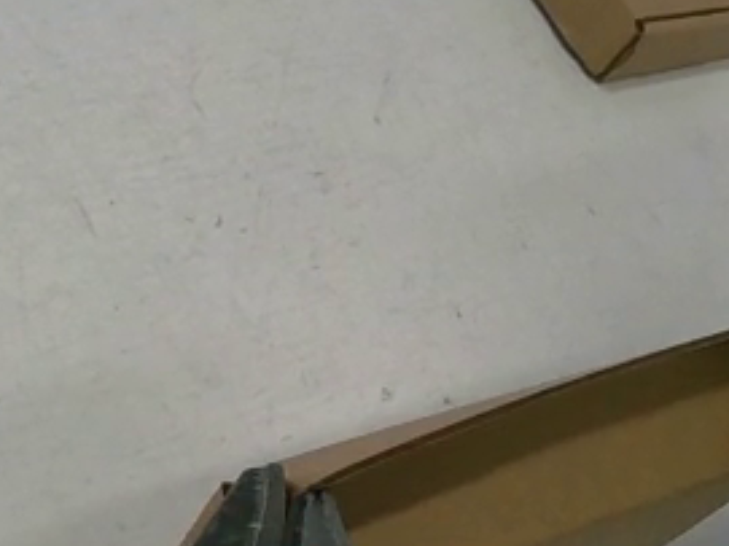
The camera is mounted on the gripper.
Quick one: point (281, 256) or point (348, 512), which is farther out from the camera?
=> I'd go with point (281, 256).
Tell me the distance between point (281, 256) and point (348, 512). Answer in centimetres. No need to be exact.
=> Estimated: 14cm.
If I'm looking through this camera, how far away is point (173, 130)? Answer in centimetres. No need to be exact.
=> The depth is 30cm.
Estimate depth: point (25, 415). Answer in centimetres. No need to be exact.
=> I'd say 23cm.
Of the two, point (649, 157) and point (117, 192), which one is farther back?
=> point (649, 157)
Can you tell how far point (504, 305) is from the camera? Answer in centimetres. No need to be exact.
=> Estimated at 31cm.
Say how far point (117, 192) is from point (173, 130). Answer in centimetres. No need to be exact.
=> 3cm
